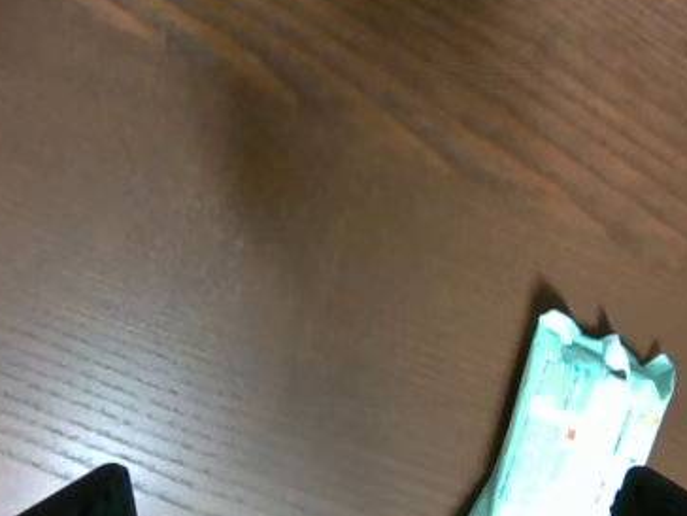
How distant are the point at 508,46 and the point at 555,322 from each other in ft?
0.422

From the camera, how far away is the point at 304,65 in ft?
0.871

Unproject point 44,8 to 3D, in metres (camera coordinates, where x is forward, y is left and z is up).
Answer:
(0.246, 0.116, 0.097)

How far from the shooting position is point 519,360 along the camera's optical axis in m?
0.289

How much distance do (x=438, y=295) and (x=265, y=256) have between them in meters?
0.081

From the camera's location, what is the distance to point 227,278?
0.860ft

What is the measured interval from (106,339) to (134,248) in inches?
1.53

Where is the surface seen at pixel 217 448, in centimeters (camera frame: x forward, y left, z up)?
(26.3, 5.4, -8.2)

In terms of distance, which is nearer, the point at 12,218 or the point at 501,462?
the point at 12,218

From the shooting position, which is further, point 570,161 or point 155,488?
point 570,161

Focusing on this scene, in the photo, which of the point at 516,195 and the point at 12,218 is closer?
the point at 12,218

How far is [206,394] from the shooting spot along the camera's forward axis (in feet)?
0.859

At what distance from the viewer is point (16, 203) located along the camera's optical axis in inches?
9.68

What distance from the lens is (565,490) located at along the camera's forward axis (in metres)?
0.268

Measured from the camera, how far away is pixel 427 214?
278 millimetres

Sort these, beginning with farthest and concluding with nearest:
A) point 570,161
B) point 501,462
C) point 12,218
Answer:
point 570,161 > point 501,462 > point 12,218

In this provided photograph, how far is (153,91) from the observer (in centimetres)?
25.4

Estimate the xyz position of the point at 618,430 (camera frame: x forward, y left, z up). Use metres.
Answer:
(0.271, -0.126, -0.078)

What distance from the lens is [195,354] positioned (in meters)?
0.261

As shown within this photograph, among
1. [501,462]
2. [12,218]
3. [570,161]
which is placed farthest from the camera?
[570,161]

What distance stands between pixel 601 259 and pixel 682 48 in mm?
113

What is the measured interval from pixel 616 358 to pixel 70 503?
0.843 ft

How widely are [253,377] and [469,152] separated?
13.9cm
